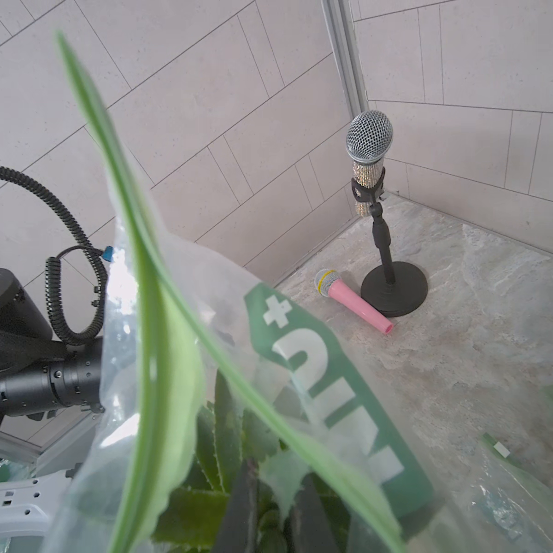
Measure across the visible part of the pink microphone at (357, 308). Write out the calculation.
True size ≈ 16.4 cm
Edges: (318, 273), (384, 333)
Size in the image = sqrt((384 - 318)^2 + (333 - 273)^2) = 89 px
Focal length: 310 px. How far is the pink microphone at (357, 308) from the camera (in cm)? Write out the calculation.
Depth = focal length * true size / size in the image = 310 * 16.4 / 89 = 57.1 cm
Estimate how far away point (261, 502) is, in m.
0.075
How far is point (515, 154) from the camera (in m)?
0.453
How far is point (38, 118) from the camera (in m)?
0.478
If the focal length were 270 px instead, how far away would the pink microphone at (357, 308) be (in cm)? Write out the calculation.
Depth = focal length * true size / size in the image = 270 * 16.4 / 89 = 49.8 cm
